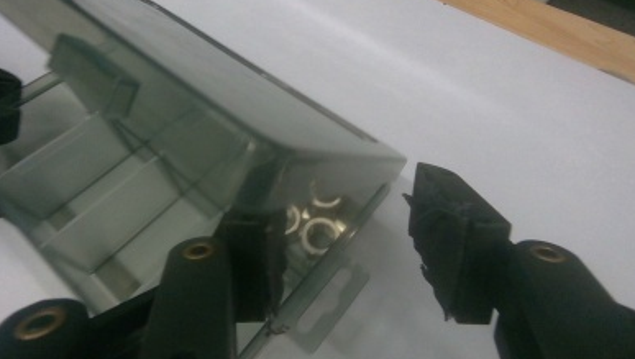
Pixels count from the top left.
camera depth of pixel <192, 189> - 210mm
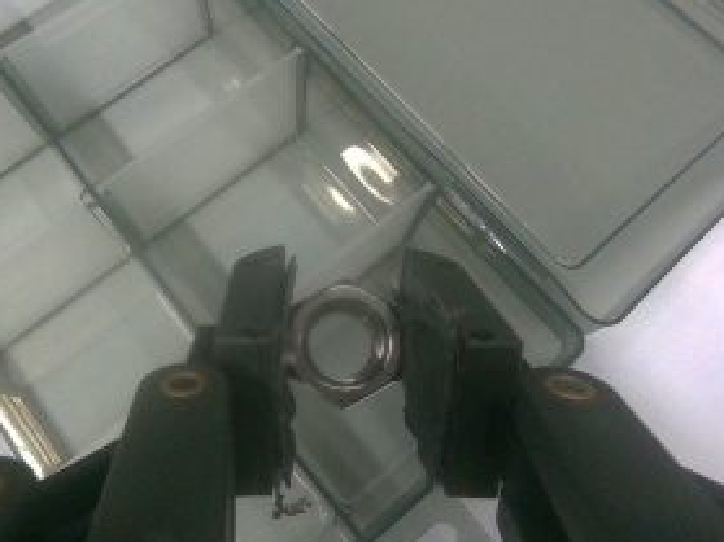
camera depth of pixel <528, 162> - 183mm
